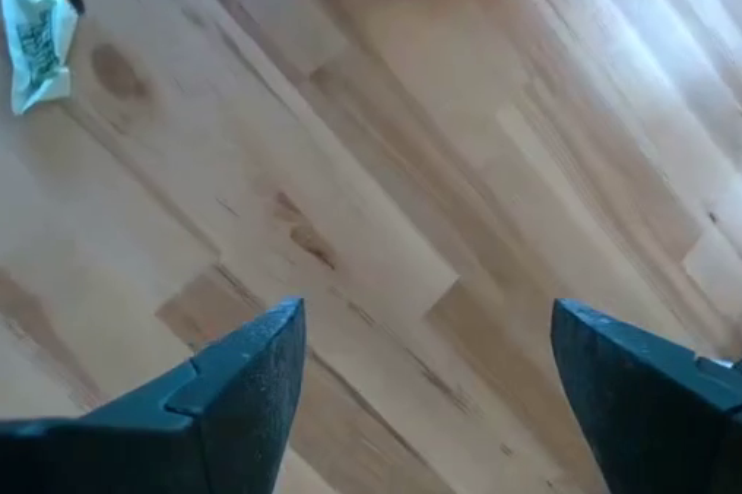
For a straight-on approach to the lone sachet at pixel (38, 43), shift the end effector 17.9 centimeters left and 6.3 centimeters up.
